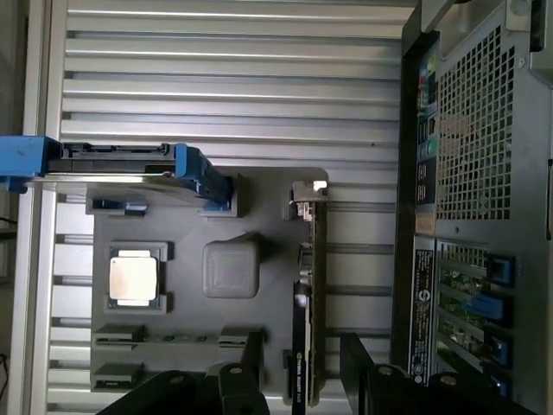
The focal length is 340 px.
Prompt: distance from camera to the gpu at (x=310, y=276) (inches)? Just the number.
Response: 9.4

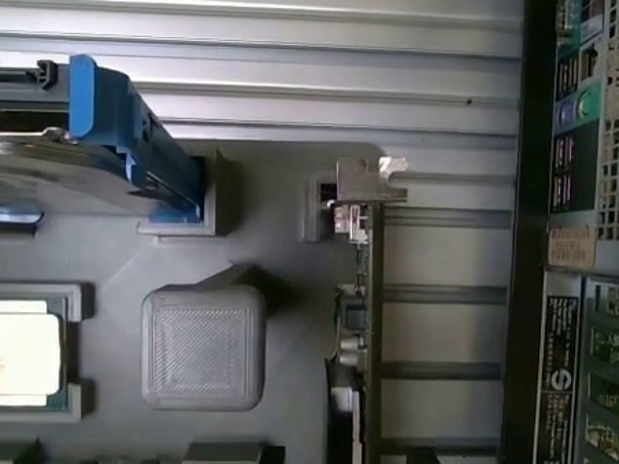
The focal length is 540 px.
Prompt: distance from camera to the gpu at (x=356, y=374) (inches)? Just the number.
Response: 7.7

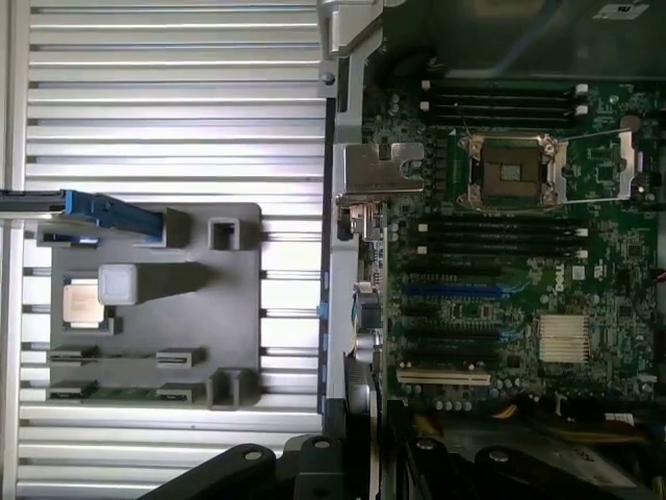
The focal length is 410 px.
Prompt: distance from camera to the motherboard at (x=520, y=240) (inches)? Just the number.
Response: 15.4

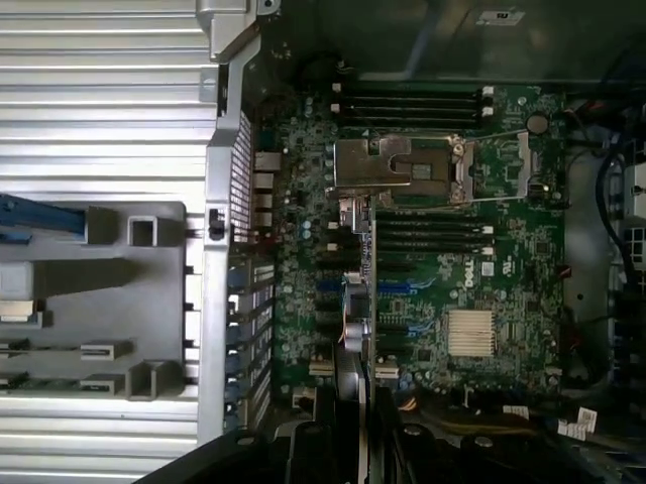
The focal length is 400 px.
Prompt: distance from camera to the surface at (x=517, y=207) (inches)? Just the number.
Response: 15.5

